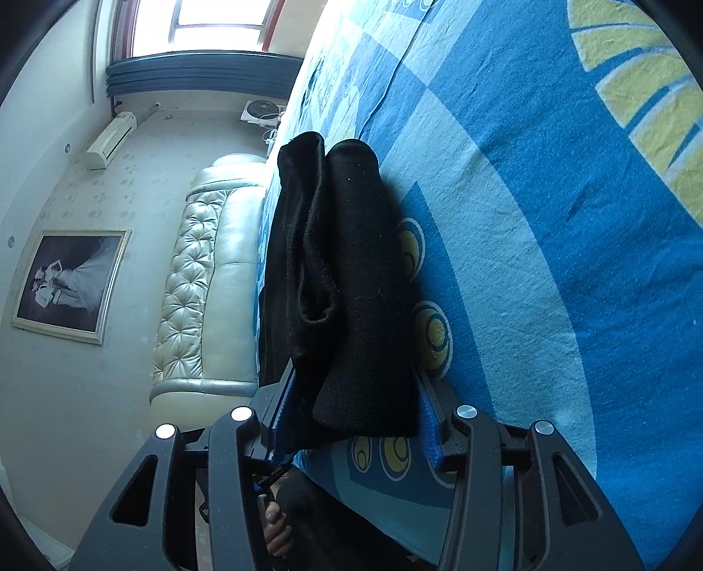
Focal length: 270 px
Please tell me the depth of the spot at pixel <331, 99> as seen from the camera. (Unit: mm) About 332 millimeters from the camera.
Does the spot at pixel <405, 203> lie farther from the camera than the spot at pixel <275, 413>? yes
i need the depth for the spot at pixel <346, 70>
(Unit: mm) Roughly 274 millimeters from the viewpoint.
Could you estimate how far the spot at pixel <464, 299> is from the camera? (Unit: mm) Depth: 101 millimeters.
